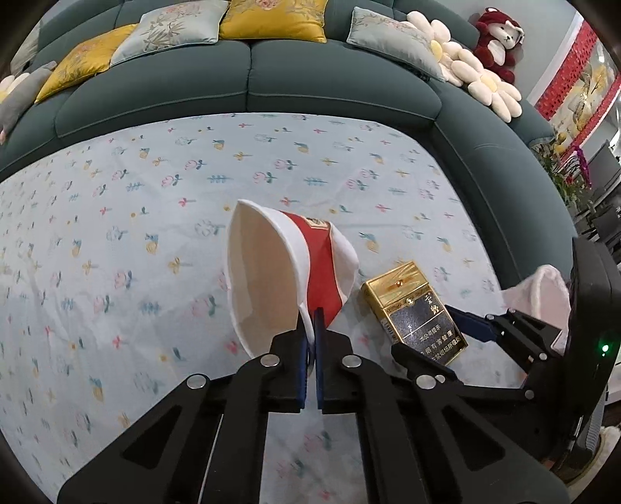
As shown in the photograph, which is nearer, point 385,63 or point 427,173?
point 427,173

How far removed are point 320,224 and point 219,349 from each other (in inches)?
4.23

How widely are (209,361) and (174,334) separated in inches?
1.25

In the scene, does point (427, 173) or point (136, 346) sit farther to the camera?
point (427, 173)

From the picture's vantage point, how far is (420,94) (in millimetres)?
647

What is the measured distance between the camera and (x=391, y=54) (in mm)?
641

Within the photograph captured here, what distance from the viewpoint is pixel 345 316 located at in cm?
17.4

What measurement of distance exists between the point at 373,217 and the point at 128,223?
0.233 metres

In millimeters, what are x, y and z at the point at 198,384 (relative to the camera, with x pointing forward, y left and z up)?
(63, 37, -44)

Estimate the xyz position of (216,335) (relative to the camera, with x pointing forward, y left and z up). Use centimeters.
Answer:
(14.9, 6.5, -5.8)

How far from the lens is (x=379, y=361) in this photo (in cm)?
16.2

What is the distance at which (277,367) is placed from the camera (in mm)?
75

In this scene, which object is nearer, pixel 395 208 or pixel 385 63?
pixel 395 208

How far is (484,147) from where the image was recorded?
21.96 inches

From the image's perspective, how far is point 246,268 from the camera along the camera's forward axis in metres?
0.135

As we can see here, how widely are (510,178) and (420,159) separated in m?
0.474

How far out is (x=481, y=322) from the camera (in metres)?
0.146

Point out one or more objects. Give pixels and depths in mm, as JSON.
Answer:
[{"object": "crushed red-and-white paper cup", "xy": [287, 279], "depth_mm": 125}, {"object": "floral tablecloth", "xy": [116, 232], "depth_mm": 164}]
